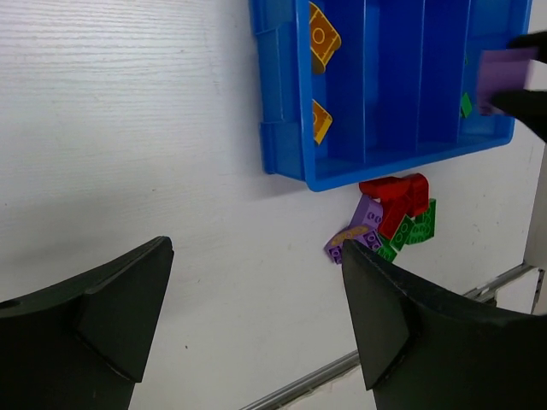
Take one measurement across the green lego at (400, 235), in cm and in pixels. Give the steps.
True size: about 4.7 cm
Edge pixels: (394, 248), (410, 219)
Apparent size = sqrt((410 - 394)^2 + (248 - 219)^2) = 33 px
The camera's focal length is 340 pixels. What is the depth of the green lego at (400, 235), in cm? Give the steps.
Distance = focal length * true size / apparent size = 340 * 4.7 / 33 = 48.4 cm
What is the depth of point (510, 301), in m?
0.773
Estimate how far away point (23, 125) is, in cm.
24.6
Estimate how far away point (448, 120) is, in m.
0.426
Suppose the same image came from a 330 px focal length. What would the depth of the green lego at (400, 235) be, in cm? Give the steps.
Distance = focal length * true size / apparent size = 330 * 4.7 / 33 = 47.0 cm
